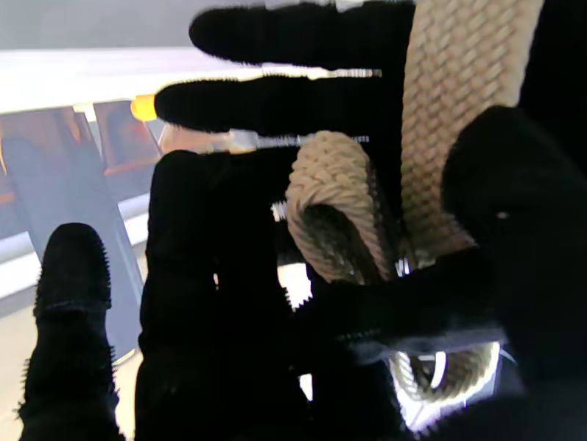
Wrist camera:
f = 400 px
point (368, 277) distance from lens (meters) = 0.123
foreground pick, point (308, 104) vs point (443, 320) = point (443, 320)
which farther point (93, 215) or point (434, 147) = point (93, 215)
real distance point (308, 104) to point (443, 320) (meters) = 0.084
